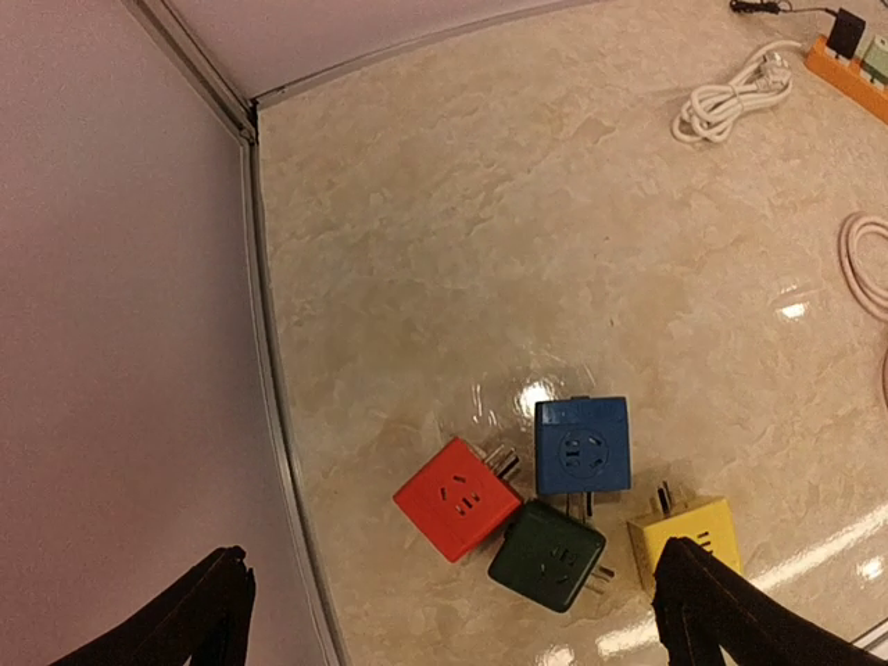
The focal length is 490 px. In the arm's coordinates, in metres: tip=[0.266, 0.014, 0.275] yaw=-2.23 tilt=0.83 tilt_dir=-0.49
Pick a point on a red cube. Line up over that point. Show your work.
Red cube: pixel (458, 500)
Spot straight below the gripper: (512, 529)
Gap right in the picture ≈ -0.032 m
Gap up in the picture ≈ 0.020 m
Picture right, in the arm's axes = (cos(yaw), sin(yaw)) = (cos(-2.23), sin(-2.23)) = (-0.612, -0.790)
Picture up, in the arm's axes = (-sin(yaw), cos(yaw)) = (0.790, -0.612)
Move = gap right × picture right + gap up × picture up = -0.032 × (-0.612, -0.790) + 0.020 × (0.790, -0.612) = (0.035, 0.013) m
New position = tip + move = (0.266, 0.014) + (0.035, 0.013) = (0.301, 0.027) m
Length of the move = √(0.035² + 0.013²) = 0.037 m
Lined up before the move (within 0.02 m)? 0.037 ≥ 0.02, so no
